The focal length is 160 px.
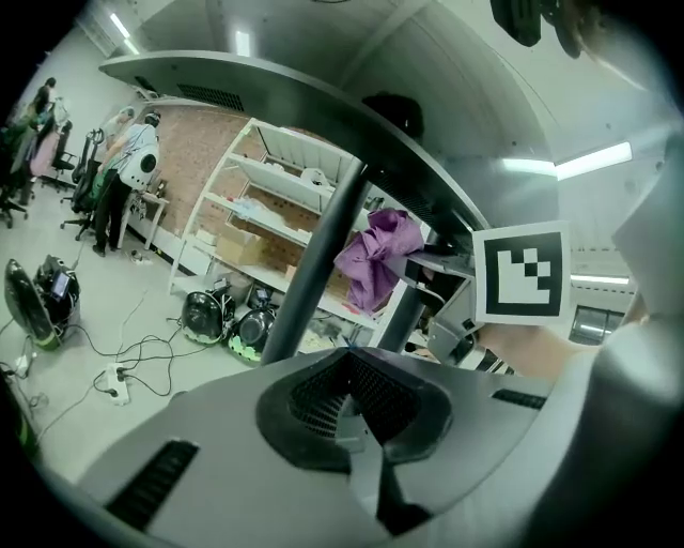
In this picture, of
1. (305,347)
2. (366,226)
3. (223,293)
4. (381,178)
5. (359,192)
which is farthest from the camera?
(366,226)

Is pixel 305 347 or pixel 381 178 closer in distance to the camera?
pixel 381 178

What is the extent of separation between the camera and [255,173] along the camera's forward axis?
1.385 meters

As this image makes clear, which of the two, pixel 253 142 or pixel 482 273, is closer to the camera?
pixel 482 273

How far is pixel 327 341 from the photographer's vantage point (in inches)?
61.87

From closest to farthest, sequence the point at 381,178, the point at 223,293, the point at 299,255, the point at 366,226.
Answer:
the point at 381,178 < the point at 223,293 < the point at 366,226 < the point at 299,255

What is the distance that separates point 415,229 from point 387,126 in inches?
4.09

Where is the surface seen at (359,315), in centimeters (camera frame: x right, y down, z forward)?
(13.1, 40.5, 141.2)

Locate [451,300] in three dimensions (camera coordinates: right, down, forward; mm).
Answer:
(86, 24, 116)

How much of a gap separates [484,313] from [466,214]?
0.394 ft

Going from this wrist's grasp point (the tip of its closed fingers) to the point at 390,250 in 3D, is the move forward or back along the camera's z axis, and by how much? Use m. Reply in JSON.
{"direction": "forward", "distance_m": 0.055}

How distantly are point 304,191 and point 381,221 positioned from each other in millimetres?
1440

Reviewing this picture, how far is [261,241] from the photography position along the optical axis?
1.297 metres

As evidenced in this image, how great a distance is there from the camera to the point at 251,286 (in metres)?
1.528

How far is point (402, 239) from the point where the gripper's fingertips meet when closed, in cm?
10.9

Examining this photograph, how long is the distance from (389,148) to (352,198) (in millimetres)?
99

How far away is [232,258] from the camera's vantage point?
1.072m

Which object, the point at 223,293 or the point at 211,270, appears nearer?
the point at 223,293

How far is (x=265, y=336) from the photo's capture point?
101.4cm

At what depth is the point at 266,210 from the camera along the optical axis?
4.214ft

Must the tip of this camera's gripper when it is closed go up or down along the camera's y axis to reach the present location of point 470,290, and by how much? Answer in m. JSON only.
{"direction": "up", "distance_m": 0.038}

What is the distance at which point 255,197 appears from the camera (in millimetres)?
1788

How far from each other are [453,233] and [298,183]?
1.347m

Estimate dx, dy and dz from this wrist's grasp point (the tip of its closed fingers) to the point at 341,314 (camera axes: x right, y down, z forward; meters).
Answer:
(-0.037, 0.317, 1.217)

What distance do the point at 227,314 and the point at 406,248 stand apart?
1.390m

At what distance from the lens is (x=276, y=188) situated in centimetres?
167.0

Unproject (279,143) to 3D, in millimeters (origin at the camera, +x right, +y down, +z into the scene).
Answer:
(-719, -1387, 1440)
